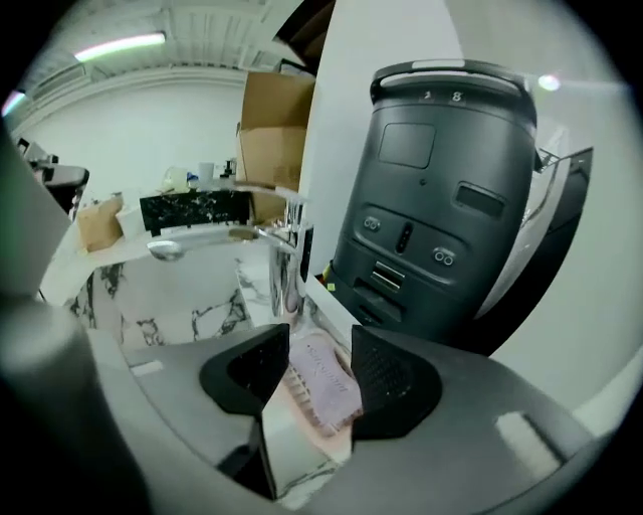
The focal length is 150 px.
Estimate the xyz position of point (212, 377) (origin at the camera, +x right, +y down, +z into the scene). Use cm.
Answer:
(-3.7, 4.1, 3.5)

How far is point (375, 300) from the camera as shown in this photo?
51.7 centimetres

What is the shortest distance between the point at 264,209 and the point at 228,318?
58.2 cm

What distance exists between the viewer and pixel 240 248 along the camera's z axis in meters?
0.312

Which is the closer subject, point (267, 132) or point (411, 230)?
point (411, 230)

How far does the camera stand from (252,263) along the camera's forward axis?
0.310m

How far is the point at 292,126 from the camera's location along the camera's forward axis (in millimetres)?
625

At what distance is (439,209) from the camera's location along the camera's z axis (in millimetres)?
308

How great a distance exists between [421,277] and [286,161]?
77.3cm

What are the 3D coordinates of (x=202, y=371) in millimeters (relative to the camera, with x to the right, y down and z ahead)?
(-41, 41, 36)

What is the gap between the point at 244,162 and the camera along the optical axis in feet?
1.986

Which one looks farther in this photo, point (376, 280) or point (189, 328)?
point (376, 280)

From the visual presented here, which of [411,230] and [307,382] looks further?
[411,230]

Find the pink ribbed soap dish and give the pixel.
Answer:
(293, 403)

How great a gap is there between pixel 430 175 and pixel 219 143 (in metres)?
3.091

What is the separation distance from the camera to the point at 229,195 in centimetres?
60.3

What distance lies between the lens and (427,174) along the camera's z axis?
12.14 inches

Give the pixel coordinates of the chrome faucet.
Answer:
[233, 238]

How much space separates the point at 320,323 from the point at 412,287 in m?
0.334
